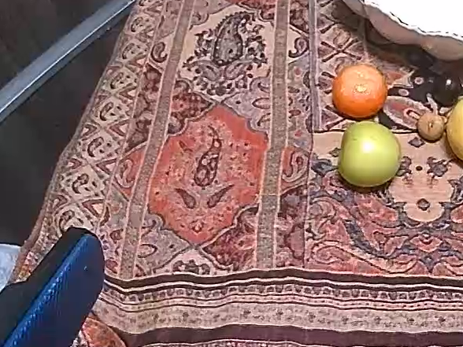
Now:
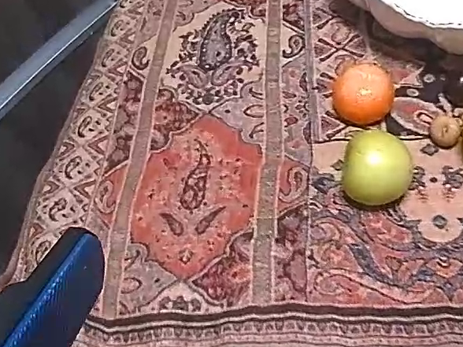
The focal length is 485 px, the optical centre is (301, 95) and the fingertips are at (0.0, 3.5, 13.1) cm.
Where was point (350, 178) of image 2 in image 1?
[345, 163]
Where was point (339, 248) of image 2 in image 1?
[334, 223]
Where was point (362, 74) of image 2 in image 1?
[359, 74]
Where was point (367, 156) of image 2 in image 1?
[361, 145]
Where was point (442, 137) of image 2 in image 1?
[428, 131]
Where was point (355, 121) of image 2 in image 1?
[351, 115]
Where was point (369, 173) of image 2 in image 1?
[362, 159]
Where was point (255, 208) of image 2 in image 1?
[261, 186]
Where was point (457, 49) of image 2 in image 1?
[445, 55]
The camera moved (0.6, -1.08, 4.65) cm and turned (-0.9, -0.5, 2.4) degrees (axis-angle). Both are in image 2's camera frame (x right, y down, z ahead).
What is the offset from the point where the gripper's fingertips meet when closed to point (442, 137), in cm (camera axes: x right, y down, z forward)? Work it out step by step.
In image 1: (428, 131)
Lens distortion: small
Corrected for the turn = (428, 131) rotated by (0.9, 0.5, -2.4) degrees = (434, 118)
Shift in y = 118 - 137 = -19 px
Pixels from centre = 118 - 95 = 23 px
Depth = (focal length * move down - pixels from centre * move ahead) / shift = (485 * (-1.08) - 23 * 4.65) / (-19) = (-523.8 - 106.95) / (-19) = -630.75 / (-19) = 33.2 cm
Right of the camera: about 10.0 cm
Down from the camera: about 3.0 cm
From the fingertips = (right, down, depth) - fingertips = (10.0, 3.0, 33.2) - (0.0, 3.5, 13.1) = (10.0, -0.5, 20.1) cm
Between the fingers? no
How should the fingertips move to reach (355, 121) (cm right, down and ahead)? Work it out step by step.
In image 1: (351, 115)
Lens distortion: small
Corrected for the turn = (351, 115) rotated by (0.9, 0.5, -2.4) degrees = (356, 105)
Shift in y = 105 - 121 = -16 px
Pixels from centre = 105 - 95 = 10 px
Depth = (focal length * move down - pixels from centre * move ahead) / shift = (485 * (-1.08) - 10 * 4.65) / (-16) = (-523.8 - 46.5) / (-16) = -570.3 / (-16) = 35.6 cm
Right of the camera = (x - centre x) * depth / focal length = (355 - 301) * 35.6 / 485 = 4.0 cm
Down from the camera = (y - centre y) * depth / focal length = (121 - 95) * 35.6 / 485 = 1.9 cm
From the fingertips = (right, down, depth) - fingertips = (4.0, 1.9, 35.6) - (0.0, 3.5, 13.1) = (4.0, -1.6, 22.5) cm
Between the fingers? no
